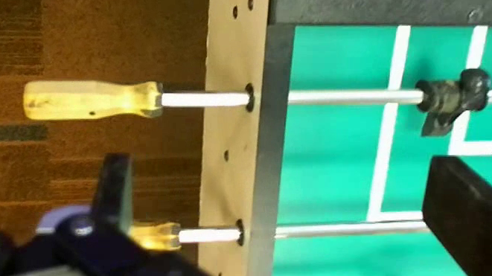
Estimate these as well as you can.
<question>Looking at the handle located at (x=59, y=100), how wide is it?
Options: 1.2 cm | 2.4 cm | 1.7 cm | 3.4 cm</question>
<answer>3.4 cm</answer>
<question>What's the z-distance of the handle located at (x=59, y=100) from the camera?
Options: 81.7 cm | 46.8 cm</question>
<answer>46.8 cm</answer>
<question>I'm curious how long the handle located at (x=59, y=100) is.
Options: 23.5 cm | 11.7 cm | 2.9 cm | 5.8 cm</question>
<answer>11.7 cm</answer>
